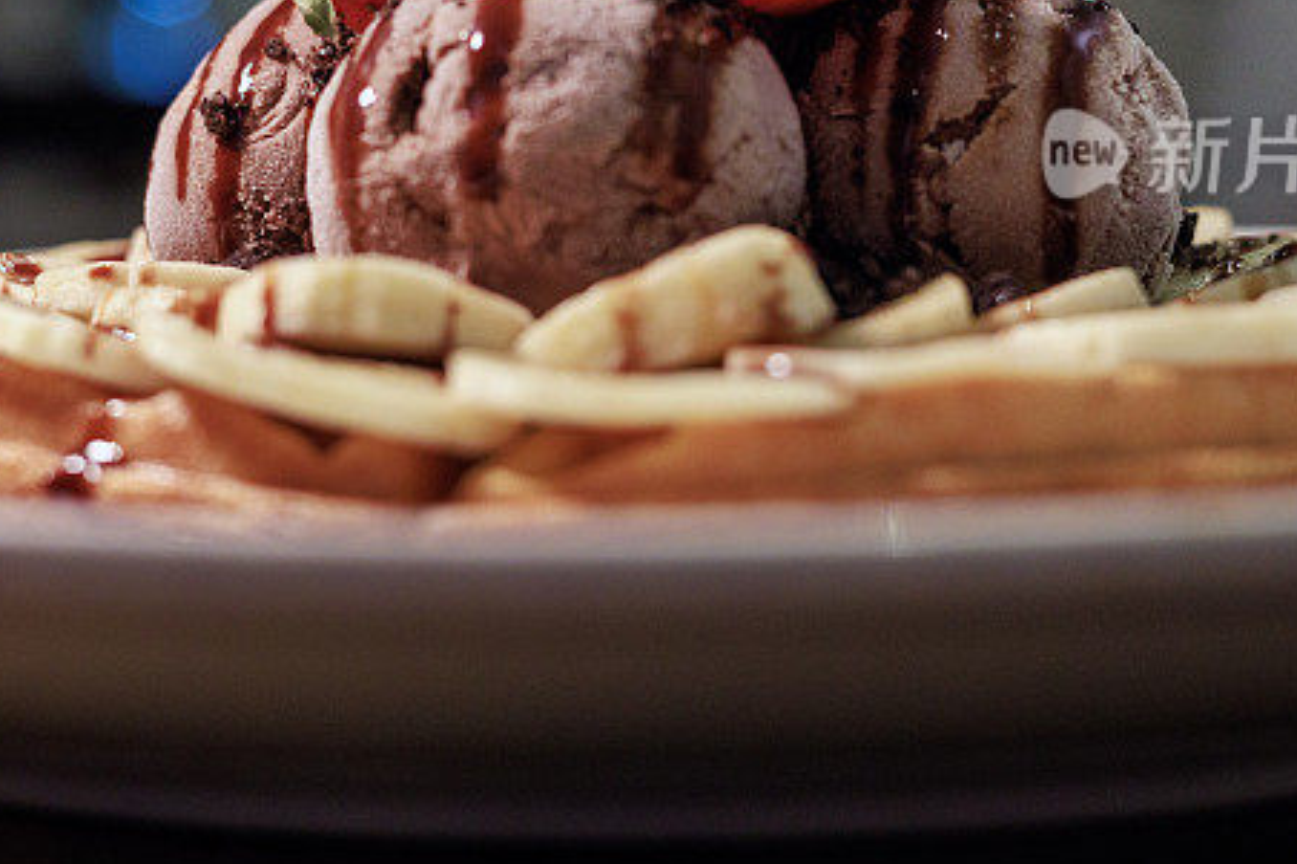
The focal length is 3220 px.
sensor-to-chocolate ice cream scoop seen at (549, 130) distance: 337 millimeters
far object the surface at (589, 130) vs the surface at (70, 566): the surface at (589, 130)
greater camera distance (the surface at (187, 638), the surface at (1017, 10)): the surface at (1017, 10)
